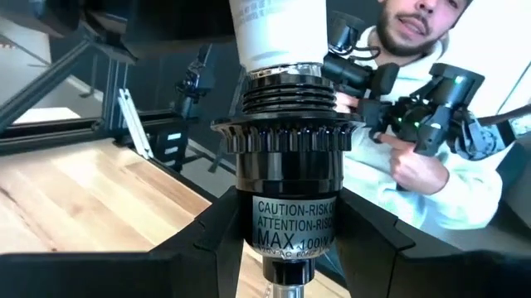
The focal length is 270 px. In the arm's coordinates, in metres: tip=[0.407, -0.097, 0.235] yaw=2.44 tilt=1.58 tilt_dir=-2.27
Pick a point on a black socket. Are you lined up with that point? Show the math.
Black socket: pixel (288, 166)
Where the gripper would land if it went straight down: below the image
Error right in the image: about -0.010 m
Error up in the image: about -0.023 m, ignoring height (the point only appears above the landing spot because of the viewpoint)
Image right, in the arm's axes = (cos(yaw), sin(yaw)) = (cos(2.44), sin(2.44)) = (-0.764, 0.645)
Image up, in the arm's axes = (-sin(yaw), cos(yaw)) = (-0.645, -0.764)
Move = error right * image right + error up * image up = -0.010 * (-0.764, 0.645) + (-0.023) * (-0.645, -0.764) = (0.022, 0.011) m
Goal = tip + move = (0.407, -0.097) + (0.022, 0.011) = (0.429, -0.086) m
Length of the move = sqrt(0.022^2 + 0.011^2) = 0.025 m
Lined up (within 0.02 m)? 0.025 >= 0.02, so no
